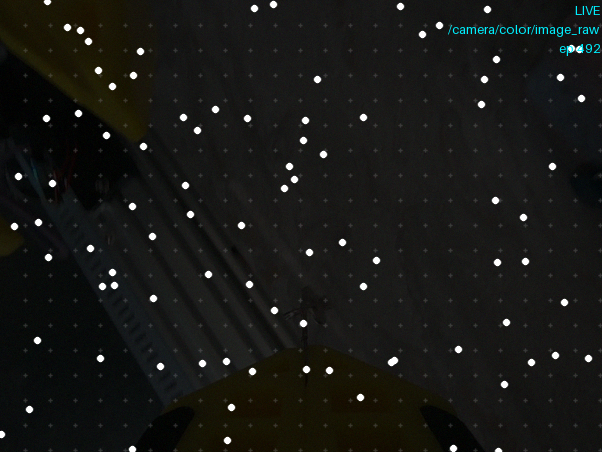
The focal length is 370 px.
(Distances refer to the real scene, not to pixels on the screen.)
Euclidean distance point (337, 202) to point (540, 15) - 18.6 centimeters
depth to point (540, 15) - 24.3 centimeters
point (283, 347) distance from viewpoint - 31.0 centimeters
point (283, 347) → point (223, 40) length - 26.8 centimeters
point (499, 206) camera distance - 25.5 centimeters
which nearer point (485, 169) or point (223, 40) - point (485, 169)
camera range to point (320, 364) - 8.0 centimeters
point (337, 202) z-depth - 29.1 centimeters
